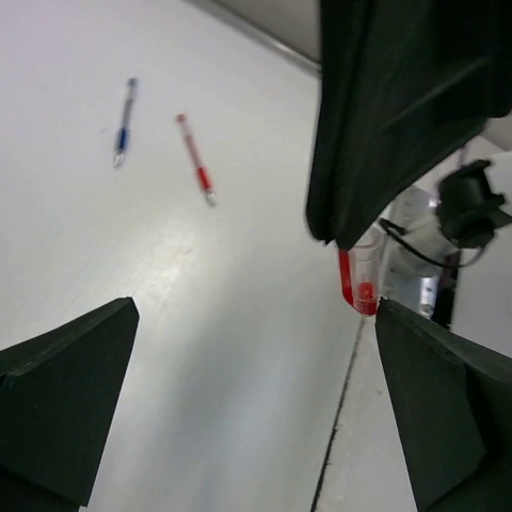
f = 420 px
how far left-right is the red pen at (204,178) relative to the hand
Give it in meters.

left by 0.074

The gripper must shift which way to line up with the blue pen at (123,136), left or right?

left

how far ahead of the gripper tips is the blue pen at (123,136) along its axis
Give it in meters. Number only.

0.360

